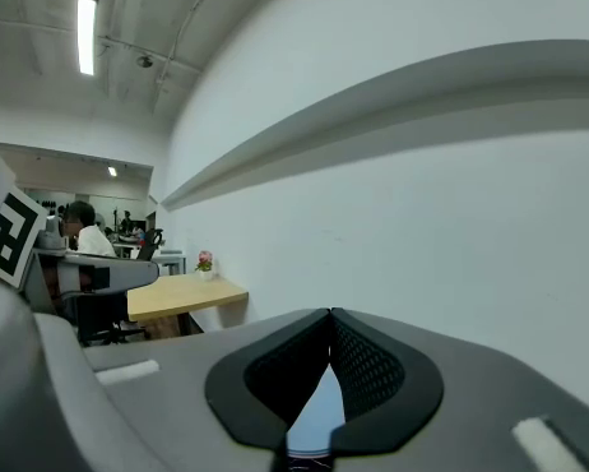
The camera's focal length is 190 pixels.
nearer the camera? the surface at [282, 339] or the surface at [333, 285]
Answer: the surface at [282, 339]
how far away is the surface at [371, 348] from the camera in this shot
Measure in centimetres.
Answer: about 7.2 centimeters
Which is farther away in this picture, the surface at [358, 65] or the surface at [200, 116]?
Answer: the surface at [200, 116]
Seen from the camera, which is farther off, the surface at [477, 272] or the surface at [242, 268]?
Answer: the surface at [242, 268]
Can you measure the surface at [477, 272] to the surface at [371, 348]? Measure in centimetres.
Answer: about 49.2 centimeters
